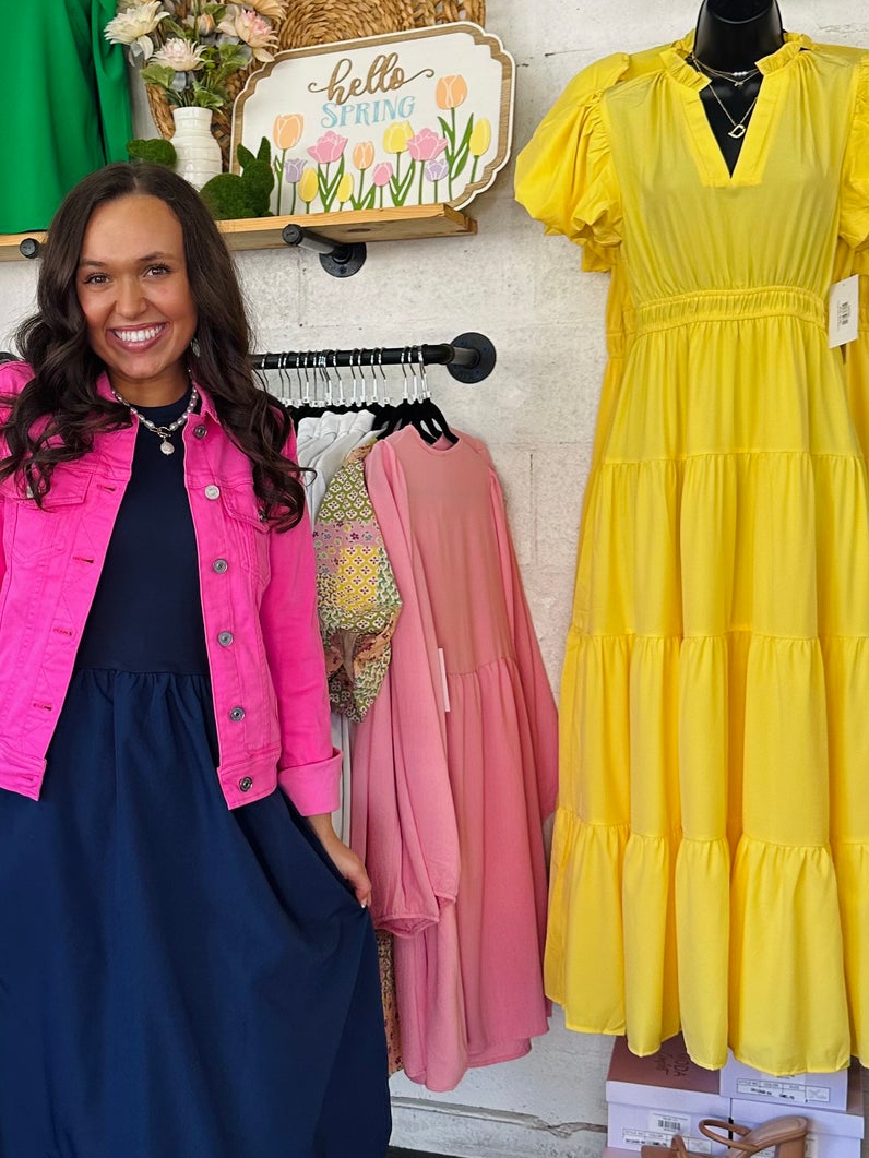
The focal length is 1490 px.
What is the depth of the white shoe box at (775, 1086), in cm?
224.6
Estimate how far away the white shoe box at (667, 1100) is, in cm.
230.9
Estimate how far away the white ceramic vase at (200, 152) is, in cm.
267.2
